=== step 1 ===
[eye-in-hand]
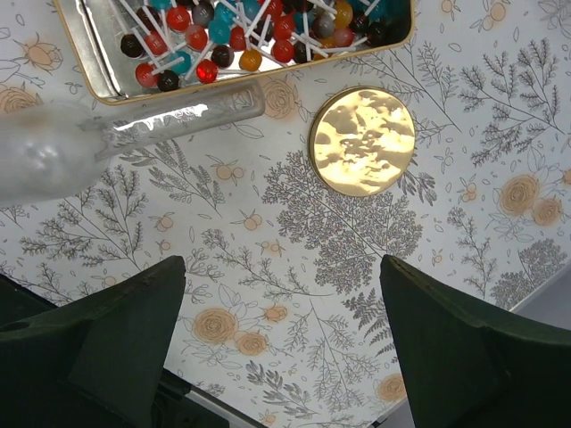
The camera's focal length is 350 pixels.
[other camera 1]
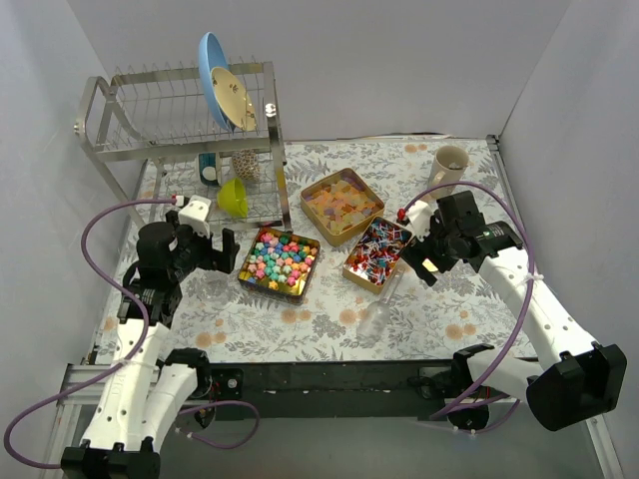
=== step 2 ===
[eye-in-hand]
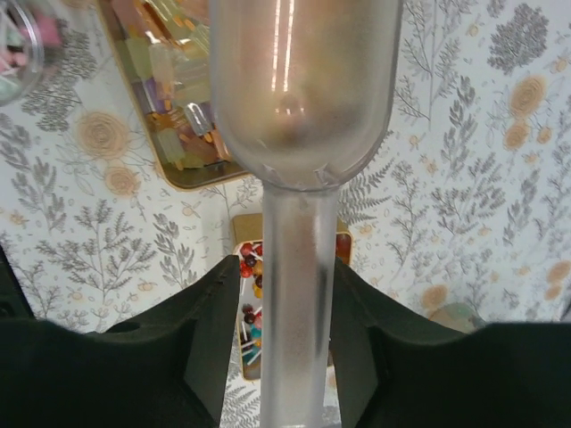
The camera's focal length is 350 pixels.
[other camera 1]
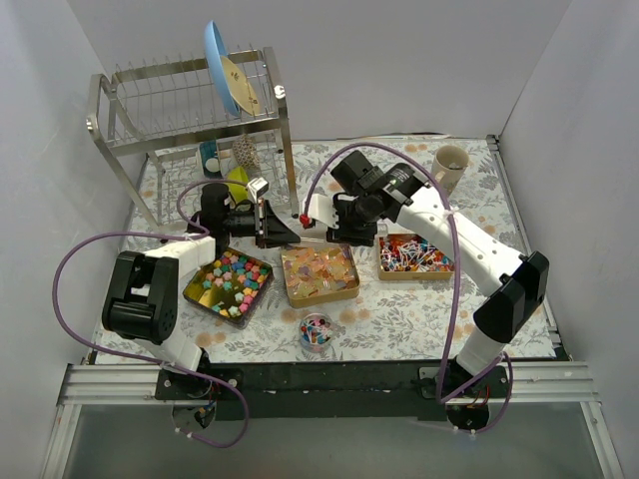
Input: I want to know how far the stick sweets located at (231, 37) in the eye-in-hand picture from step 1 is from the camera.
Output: About 21.8 centimeters
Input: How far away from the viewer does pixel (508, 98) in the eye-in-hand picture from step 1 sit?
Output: About 28.5 centimeters
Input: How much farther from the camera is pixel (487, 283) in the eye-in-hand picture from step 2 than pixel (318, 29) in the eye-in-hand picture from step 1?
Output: 26.3 centimeters
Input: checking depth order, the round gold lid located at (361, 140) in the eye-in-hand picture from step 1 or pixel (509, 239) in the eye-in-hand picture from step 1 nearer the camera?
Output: The round gold lid located at (361, 140) in the eye-in-hand picture from step 1
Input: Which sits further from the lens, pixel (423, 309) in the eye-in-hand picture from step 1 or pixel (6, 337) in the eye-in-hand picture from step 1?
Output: Pixel (423, 309) in the eye-in-hand picture from step 1
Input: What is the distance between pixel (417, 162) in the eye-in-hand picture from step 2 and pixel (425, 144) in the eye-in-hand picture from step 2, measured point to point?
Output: About 2.0 centimeters
